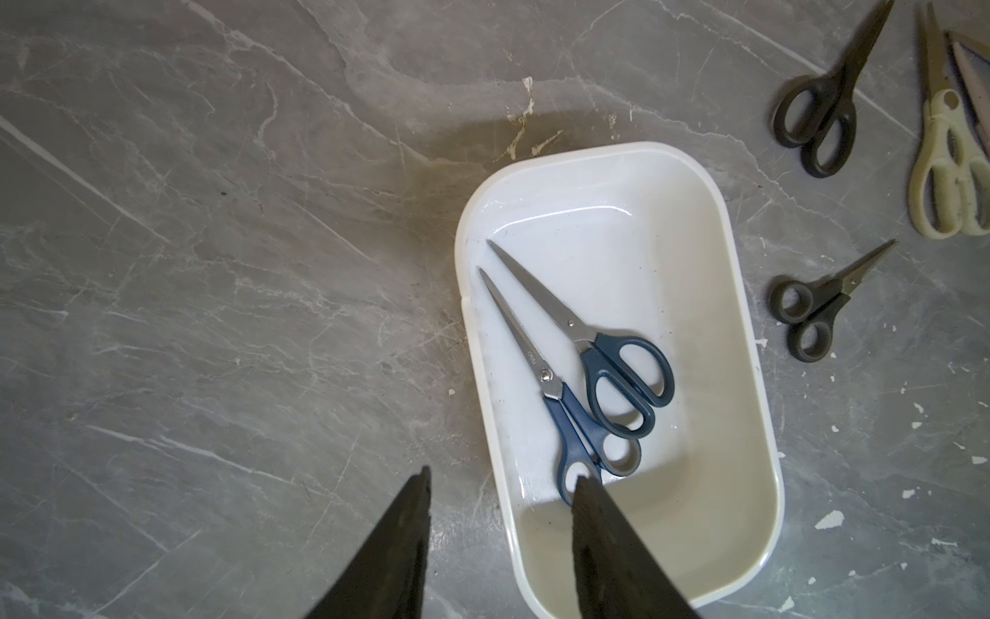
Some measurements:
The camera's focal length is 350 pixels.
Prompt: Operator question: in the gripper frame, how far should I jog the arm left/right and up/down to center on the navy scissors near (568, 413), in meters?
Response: right by 0.051 meters, down by 0.092 meters

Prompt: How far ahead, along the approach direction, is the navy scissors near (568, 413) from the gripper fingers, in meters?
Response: 0.125 meters

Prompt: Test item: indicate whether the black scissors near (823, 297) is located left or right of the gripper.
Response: right

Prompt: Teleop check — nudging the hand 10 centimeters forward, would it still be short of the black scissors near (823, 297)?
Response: yes

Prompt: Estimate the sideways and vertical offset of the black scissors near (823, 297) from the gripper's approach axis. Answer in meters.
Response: right by 0.262 meters, down by 0.036 meters

